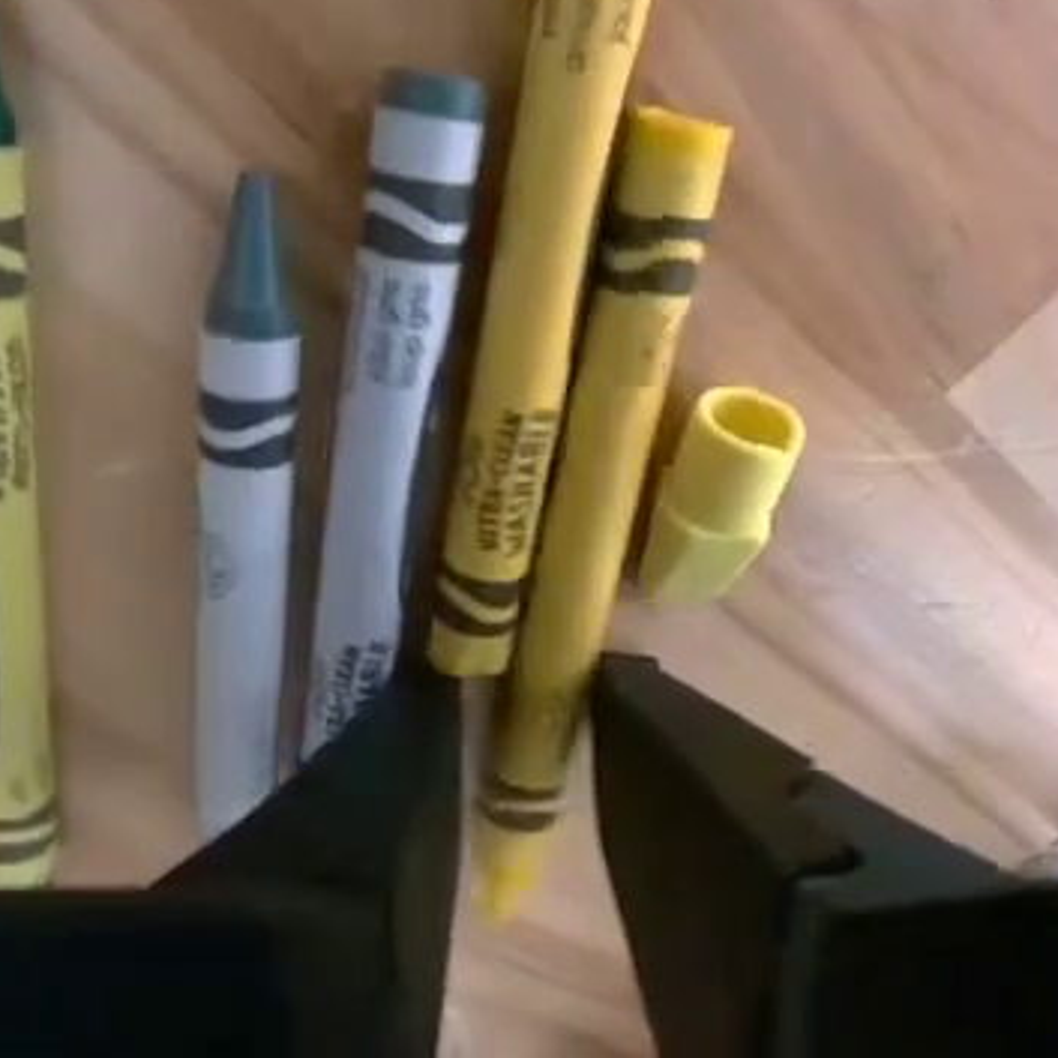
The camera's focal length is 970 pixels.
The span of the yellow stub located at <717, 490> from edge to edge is 1.1 cm.
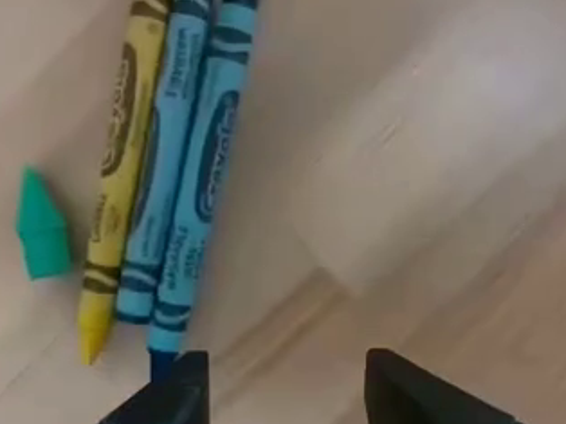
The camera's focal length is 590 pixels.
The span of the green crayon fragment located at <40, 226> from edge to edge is 1.2 cm.
